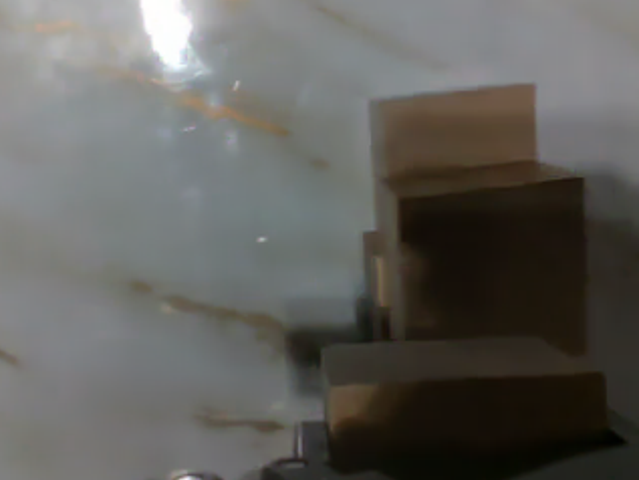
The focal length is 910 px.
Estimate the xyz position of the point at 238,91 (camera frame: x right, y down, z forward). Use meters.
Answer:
(-0.035, -0.064, 0.393)

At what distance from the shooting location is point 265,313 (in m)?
0.411

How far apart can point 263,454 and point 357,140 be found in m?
0.151

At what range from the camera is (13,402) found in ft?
1.345

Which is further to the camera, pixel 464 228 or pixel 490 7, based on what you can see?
pixel 490 7

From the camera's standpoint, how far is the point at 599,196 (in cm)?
41.1

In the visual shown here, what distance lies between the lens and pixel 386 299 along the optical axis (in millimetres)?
356

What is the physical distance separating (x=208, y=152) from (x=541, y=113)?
0.147 meters

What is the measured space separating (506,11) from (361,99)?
0.238 feet

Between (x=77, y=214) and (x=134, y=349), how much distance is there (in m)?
0.066

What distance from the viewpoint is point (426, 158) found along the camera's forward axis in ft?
1.117

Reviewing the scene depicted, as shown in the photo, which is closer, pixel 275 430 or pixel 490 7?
pixel 490 7

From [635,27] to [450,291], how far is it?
0.180 metres

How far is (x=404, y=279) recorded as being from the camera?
0.951 ft

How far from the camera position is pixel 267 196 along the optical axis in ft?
1.318

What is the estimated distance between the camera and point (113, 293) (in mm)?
405

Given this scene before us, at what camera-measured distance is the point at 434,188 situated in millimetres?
299

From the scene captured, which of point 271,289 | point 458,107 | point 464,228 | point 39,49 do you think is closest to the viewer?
point 464,228

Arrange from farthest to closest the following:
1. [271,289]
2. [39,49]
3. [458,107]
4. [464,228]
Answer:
[271,289] → [39,49] → [458,107] → [464,228]

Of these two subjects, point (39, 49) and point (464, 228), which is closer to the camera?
point (464, 228)

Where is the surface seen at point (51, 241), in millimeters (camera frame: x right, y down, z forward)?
(-118, 0, 399)

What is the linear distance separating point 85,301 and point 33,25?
0.399 ft

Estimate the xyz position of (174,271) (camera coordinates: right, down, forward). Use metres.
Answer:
(-0.065, 0.014, 0.405)
